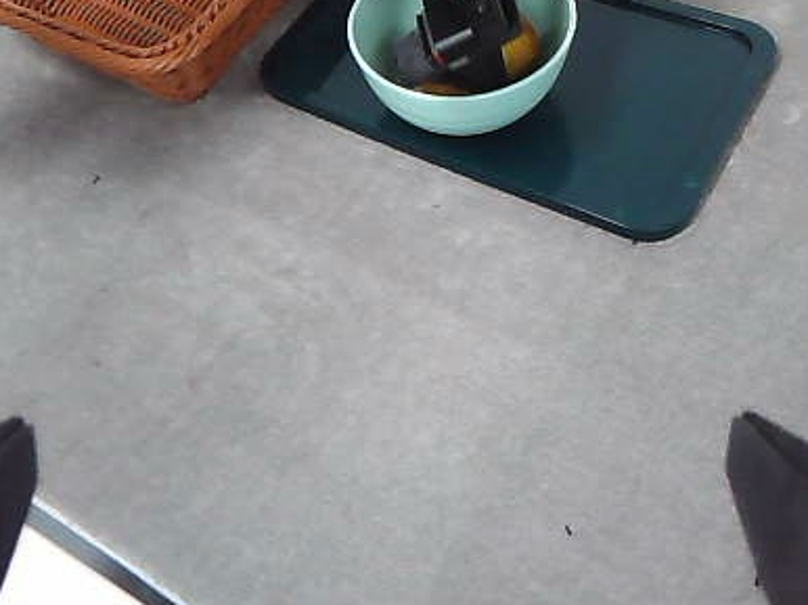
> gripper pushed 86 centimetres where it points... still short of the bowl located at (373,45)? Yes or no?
No
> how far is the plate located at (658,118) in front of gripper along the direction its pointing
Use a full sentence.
The forward distance from the fingertips along the gripper's pointing direction to the plate located at (658,118) is 39.1 centimetres.
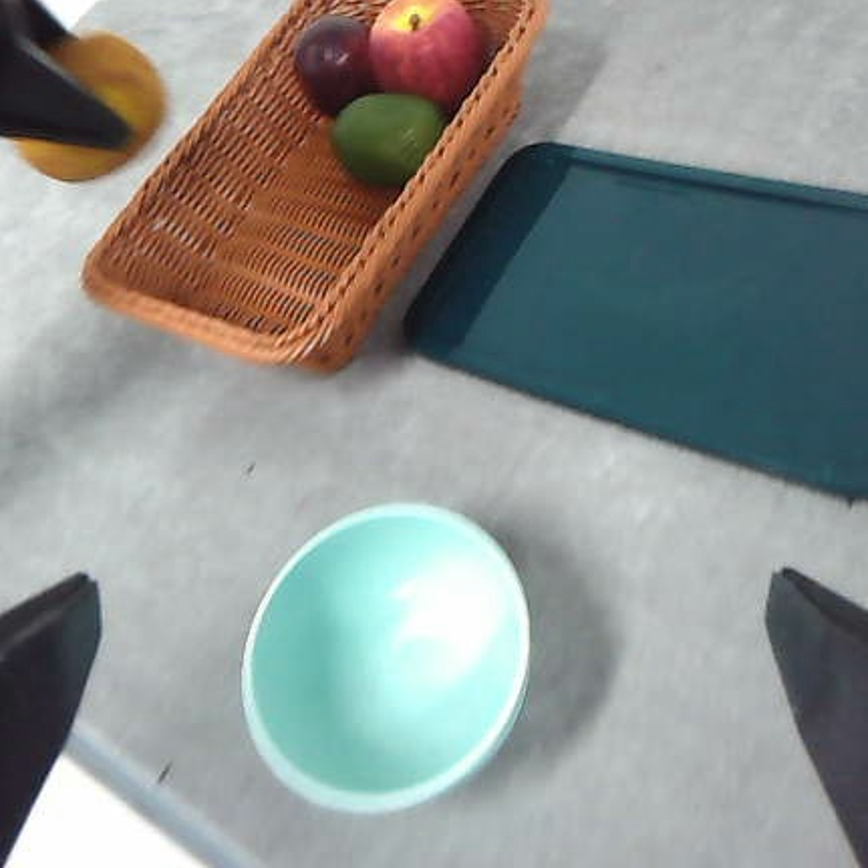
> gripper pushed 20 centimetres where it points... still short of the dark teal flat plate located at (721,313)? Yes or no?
Yes
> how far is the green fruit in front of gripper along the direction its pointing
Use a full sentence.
The forward distance from the fingertips along the gripper's pointing direction to the green fruit is 43.5 centimetres.
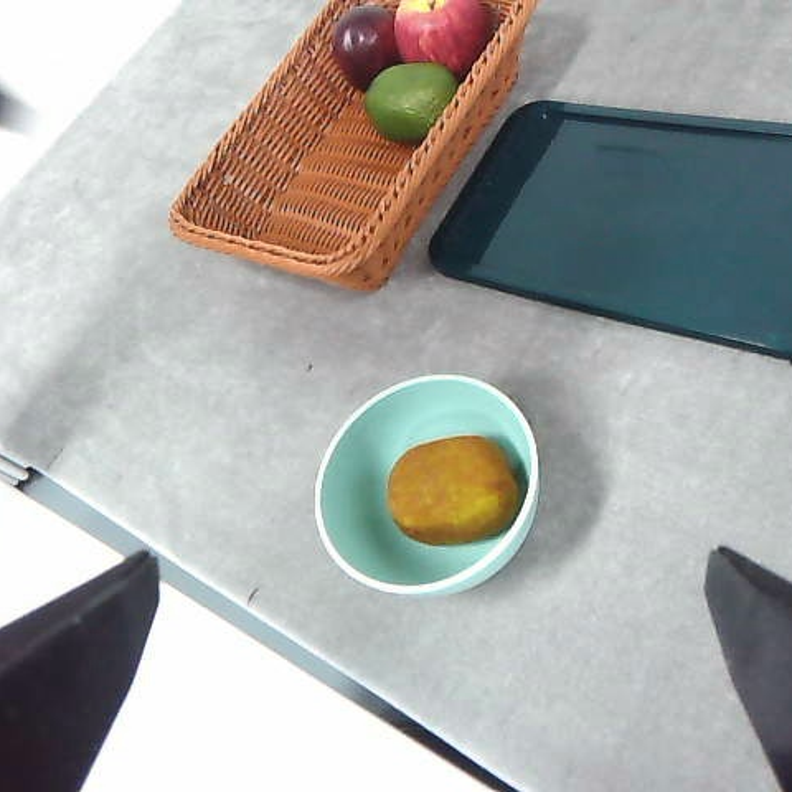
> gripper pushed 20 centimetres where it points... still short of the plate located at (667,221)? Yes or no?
Yes
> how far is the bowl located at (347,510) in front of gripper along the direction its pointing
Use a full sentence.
The forward distance from the fingertips along the gripper's pointing direction to the bowl is 25.0 centimetres.
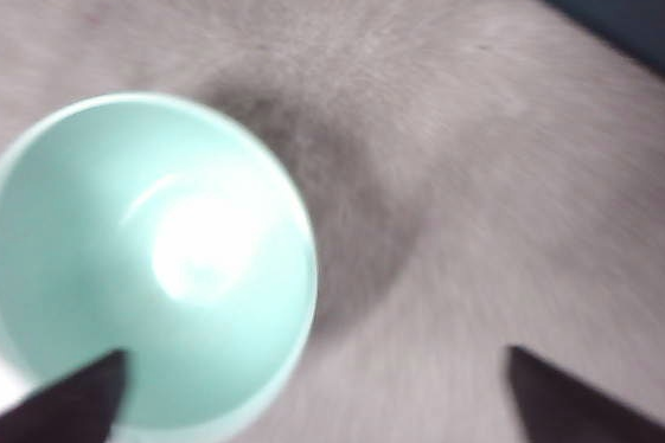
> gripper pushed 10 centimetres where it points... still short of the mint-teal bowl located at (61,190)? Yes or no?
No
